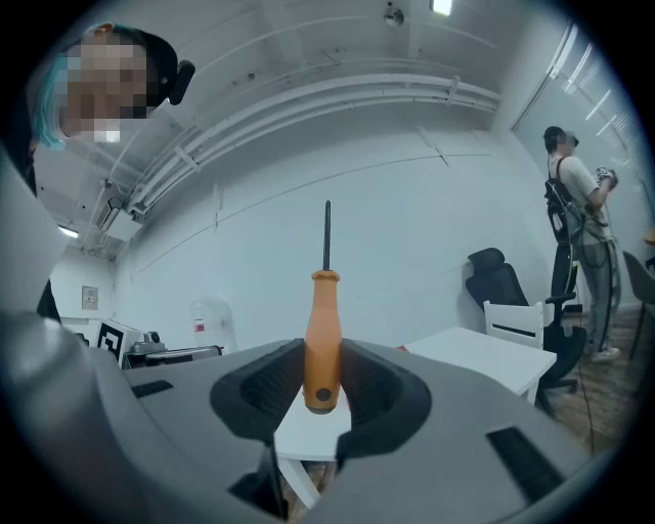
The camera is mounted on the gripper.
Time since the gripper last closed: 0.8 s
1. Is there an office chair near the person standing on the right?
Yes, there is.
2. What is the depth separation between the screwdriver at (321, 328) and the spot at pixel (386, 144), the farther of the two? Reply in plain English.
Behind the screwdriver at (321, 328), at a greater camera distance, sits the spot at pixel (386, 144), by 122.4 cm.
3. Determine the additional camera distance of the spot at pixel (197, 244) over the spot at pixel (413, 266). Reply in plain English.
The spot at pixel (197, 244) sits deeper in the scene than the spot at pixel (413, 266), by 43.7 cm.
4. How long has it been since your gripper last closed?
0.8 s
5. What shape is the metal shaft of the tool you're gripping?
The shaft is long, thin and straight, like a narrow rod.
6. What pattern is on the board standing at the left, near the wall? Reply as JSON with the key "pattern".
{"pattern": "black and white blocky marker"}
